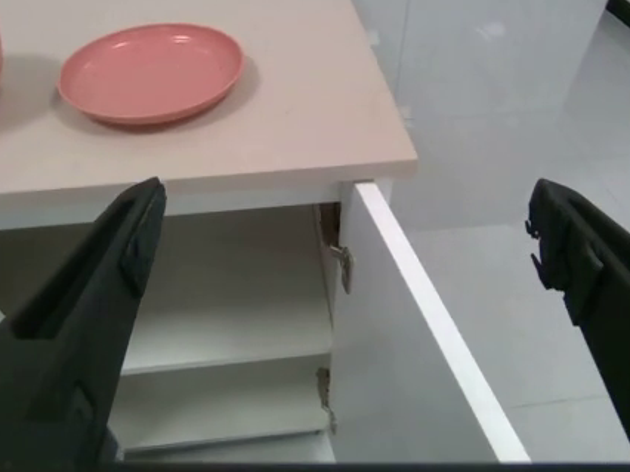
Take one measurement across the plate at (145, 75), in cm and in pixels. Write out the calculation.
Actual size ≈ 16.4 cm
Edges: (58, 88), (242, 61)
Apparent size = √((242 − 58)² + (88 − 61)²) = 186 px
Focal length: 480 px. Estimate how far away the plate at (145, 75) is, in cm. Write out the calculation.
Depth = focal length × actual size ÷ apparent size = 480 × 16.4 ÷ 186 = 42.3 cm
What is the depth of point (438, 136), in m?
1.16
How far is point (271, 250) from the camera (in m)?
0.76
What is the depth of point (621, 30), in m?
1.95
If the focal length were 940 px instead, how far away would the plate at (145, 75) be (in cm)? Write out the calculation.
Depth = focal length × actual size ÷ apparent size = 940 × 16.4 ÷ 186 = 82.9 cm
